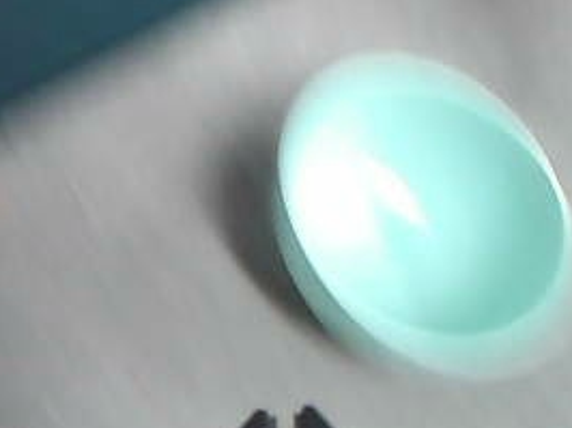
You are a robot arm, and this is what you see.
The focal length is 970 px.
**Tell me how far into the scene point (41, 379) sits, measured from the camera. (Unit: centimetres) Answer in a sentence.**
From the lens, point (41, 379) is about 34.8 centimetres away.

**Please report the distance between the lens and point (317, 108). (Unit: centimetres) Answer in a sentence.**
In this image, the depth of point (317, 108) is roughly 40.6 centimetres.

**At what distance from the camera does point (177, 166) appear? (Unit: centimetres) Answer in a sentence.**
The z-distance from the camera to point (177, 166) is 40.7 centimetres.

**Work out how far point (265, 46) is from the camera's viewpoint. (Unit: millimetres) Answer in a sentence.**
From the lens, point (265, 46) is about 452 millimetres away.

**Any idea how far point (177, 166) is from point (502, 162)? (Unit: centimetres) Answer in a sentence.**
The estimated distance from point (502, 162) to point (177, 166) is 13.8 centimetres.

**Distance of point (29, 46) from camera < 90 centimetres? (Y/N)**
Y

